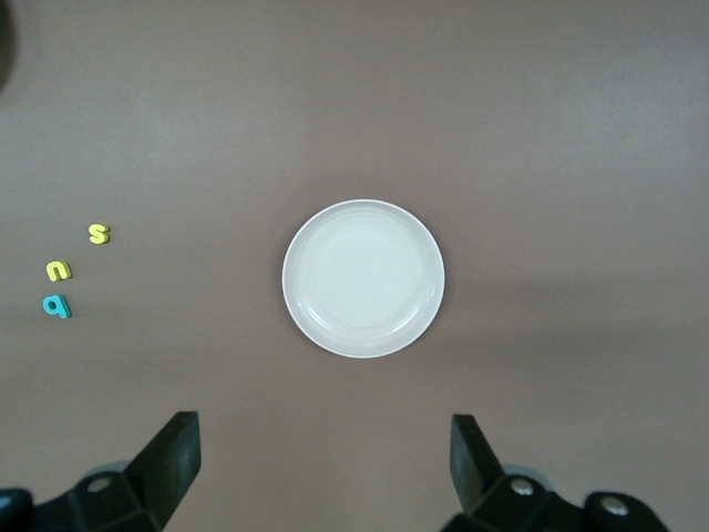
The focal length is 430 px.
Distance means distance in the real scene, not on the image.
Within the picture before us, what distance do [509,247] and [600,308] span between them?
146 mm

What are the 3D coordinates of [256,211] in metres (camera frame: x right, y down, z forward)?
(-0.126, -0.071, 0.536)

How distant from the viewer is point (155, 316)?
1.840ft

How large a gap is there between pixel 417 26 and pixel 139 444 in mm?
655

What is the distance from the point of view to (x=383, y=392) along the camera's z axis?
0.57 metres

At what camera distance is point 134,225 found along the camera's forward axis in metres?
0.54

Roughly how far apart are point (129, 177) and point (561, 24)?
0.55m

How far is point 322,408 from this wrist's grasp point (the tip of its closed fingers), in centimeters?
43.7

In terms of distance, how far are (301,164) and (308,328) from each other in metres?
0.20

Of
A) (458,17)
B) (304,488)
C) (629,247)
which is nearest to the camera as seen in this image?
(458,17)

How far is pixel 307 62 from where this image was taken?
1.654 feet

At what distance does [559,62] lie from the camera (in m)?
0.50

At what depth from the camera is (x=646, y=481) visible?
1.910 ft

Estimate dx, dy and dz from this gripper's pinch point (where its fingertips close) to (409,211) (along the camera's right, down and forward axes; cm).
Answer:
(7.5, -13.0, 36.9)

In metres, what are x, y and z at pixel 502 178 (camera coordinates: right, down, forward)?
(0.178, -0.109, 0.524)

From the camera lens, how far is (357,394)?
575 millimetres

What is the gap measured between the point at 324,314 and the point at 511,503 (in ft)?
1.51

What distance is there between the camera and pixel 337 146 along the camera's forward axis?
52.1cm

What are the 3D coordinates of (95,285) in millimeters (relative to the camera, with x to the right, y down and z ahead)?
(-340, 23, 554)

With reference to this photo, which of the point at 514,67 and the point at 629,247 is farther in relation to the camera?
the point at 629,247

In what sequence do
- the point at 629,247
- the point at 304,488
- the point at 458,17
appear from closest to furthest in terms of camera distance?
the point at 458,17
the point at 629,247
the point at 304,488

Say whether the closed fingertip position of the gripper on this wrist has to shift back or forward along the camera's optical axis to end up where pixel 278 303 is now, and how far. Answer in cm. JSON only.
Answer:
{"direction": "forward", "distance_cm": 39.2}

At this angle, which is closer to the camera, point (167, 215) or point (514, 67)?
point (514, 67)

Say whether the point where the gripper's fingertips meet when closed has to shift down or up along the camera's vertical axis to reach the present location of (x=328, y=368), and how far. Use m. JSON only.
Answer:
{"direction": "down", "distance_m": 0.074}

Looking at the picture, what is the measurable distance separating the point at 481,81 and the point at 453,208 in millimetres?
153

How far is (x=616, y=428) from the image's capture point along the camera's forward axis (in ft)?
1.88
